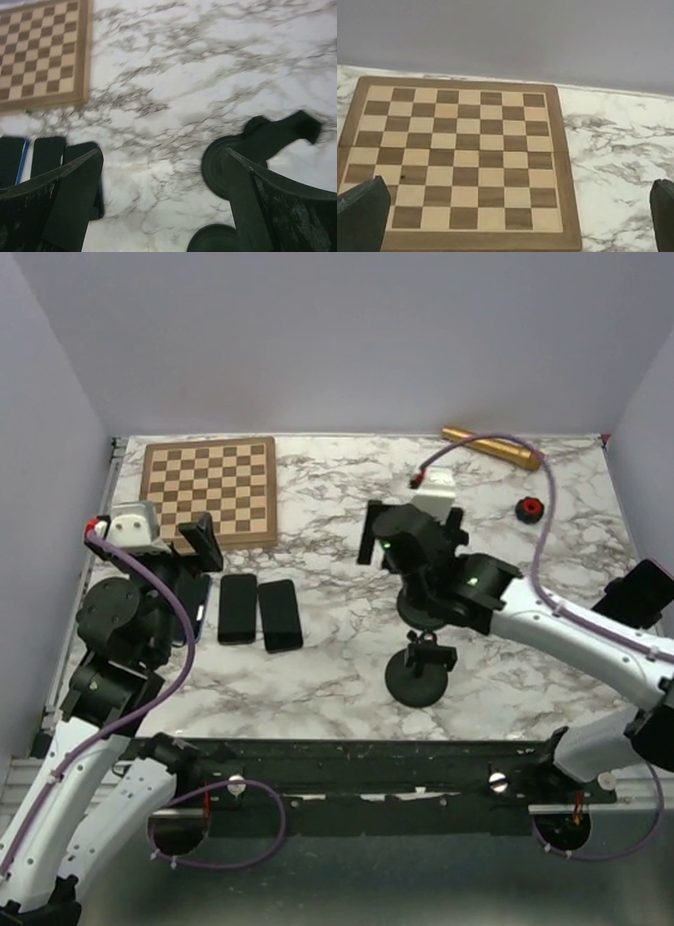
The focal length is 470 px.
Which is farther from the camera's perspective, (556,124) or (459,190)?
(556,124)

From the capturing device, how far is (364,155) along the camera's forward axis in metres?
0.580

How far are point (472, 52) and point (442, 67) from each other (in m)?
0.058

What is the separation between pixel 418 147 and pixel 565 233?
0.214 m

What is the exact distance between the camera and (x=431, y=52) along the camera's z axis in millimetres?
734

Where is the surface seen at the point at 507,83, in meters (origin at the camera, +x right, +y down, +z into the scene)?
(0.003, -0.064, 0.707)

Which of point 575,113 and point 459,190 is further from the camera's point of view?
point 575,113

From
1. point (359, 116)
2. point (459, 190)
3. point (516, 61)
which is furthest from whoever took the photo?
point (516, 61)

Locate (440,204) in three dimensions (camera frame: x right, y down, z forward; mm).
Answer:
(-73, 89, 535)

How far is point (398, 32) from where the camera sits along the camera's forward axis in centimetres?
71.3

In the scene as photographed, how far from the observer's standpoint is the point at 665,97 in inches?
29.48

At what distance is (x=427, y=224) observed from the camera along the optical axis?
1.696 feet

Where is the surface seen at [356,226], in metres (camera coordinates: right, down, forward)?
(-0.040, 0.027, 0.127)

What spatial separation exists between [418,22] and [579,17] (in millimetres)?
234

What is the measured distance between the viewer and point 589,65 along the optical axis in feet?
2.389

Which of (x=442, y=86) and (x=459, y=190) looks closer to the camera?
(x=459, y=190)

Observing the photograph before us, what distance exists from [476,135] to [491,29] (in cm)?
17.6

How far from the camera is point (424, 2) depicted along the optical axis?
676mm

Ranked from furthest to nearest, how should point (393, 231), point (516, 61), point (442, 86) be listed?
point (516, 61)
point (442, 86)
point (393, 231)

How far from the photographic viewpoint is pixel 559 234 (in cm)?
51.6

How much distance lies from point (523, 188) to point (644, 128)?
238mm

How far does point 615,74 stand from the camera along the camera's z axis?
73.7cm

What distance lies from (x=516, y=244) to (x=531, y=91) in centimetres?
26.3
